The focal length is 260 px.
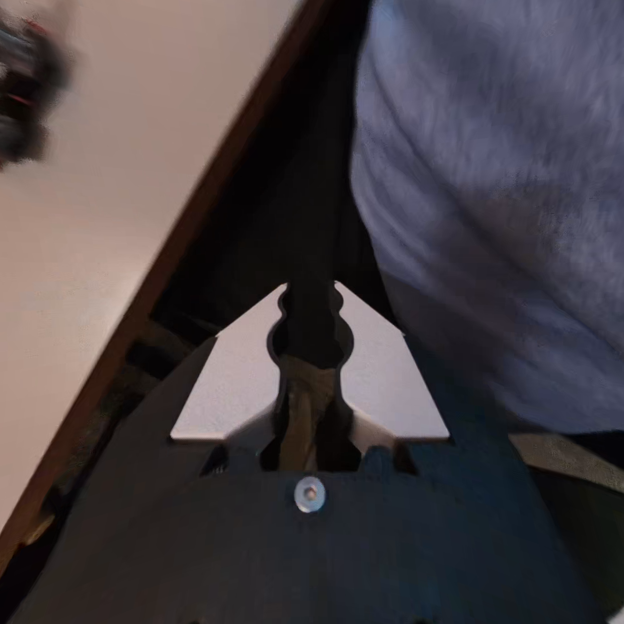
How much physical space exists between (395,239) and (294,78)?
0.146 meters

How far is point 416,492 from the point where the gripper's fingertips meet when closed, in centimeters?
11.5

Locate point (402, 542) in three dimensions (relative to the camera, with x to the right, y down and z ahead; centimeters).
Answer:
(1.5, 3.8, 4.3)

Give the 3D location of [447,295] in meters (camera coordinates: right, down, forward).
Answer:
(0.085, -0.010, 0.165)

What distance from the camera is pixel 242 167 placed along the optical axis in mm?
207

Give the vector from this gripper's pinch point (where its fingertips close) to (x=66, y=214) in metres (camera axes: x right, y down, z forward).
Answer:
(-0.155, -0.046, 0.014)

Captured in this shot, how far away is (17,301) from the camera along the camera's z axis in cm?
17.0

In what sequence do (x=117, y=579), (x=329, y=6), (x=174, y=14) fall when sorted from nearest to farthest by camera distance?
(x=117, y=579) < (x=174, y=14) < (x=329, y=6)

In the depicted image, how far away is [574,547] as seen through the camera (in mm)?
170

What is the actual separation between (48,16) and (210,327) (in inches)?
19.76

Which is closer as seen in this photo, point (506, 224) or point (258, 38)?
point (506, 224)

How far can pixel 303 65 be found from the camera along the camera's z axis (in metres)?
0.196

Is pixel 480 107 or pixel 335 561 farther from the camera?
pixel 480 107

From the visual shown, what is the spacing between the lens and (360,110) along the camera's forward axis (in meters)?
0.162

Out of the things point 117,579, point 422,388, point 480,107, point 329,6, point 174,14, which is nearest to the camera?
point 117,579

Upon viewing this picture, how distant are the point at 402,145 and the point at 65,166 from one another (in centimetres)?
20.3

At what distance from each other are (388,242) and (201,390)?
0.154 m

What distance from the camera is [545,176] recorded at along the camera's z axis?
0.098m

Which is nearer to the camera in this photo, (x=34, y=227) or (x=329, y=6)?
(x=34, y=227)

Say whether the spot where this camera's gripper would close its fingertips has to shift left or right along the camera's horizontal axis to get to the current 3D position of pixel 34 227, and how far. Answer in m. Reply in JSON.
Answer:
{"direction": "left", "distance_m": 0.175}

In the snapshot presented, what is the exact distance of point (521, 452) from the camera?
0.248 meters

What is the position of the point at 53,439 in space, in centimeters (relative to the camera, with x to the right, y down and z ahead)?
(-17.8, 8.8, 18.0)

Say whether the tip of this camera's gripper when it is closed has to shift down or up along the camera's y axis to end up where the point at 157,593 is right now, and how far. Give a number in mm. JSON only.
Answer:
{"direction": "down", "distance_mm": 57}

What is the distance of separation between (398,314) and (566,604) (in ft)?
0.599

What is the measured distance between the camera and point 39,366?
0.572ft

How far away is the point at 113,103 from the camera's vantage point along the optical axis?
0.160 metres

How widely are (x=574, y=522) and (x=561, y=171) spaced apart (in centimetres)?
21.4
